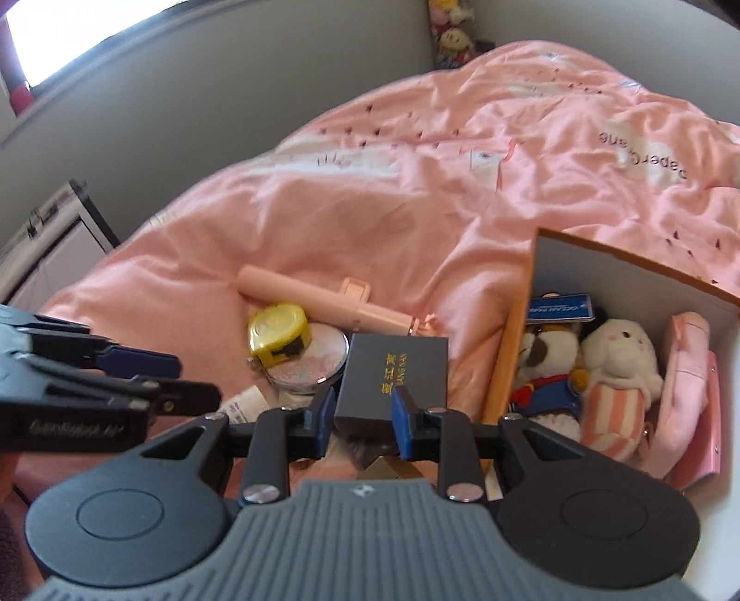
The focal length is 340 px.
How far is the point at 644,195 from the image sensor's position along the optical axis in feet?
1.15

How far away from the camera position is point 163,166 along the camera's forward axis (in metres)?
1.07

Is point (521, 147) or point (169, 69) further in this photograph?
point (169, 69)

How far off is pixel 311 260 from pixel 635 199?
43.2 centimetres

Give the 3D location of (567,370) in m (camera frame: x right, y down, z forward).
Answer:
(0.139, 0.041, 0.205)

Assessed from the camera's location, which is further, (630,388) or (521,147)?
(521,147)

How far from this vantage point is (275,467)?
0.219 ft

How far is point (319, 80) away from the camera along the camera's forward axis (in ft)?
4.36

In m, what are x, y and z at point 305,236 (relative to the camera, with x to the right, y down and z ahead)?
(-0.056, -0.071, 0.323)

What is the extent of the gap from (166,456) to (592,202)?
45.2cm

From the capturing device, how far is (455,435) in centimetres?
8.1

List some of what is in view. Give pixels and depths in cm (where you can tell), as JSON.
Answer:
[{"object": "orange box", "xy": [507, 352]}, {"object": "blue tag", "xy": [560, 307], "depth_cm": 23.0}]

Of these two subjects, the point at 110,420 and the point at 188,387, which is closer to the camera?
the point at 110,420

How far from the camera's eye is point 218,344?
256 millimetres

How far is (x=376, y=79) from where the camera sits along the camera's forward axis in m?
1.53

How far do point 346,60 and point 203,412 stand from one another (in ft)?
5.70

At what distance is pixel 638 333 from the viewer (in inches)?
7.95

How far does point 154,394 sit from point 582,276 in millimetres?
274
